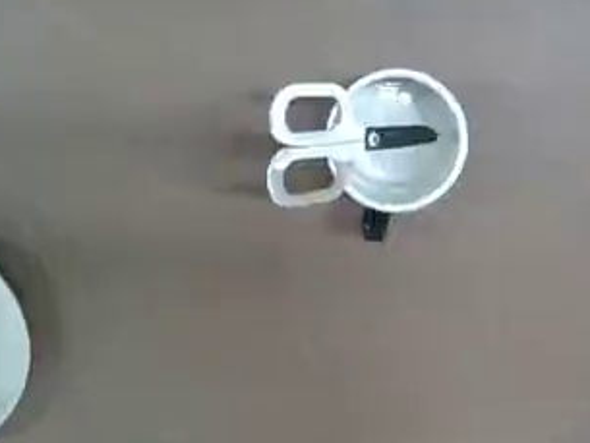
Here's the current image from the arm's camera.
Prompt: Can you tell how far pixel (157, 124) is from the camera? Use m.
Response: 0.598

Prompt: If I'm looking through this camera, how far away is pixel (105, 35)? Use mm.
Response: 586

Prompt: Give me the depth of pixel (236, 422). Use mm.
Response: 647

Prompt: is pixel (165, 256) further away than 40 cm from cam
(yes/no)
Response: yes

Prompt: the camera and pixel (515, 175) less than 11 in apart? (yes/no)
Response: no

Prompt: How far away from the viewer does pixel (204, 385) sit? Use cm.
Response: 64.2

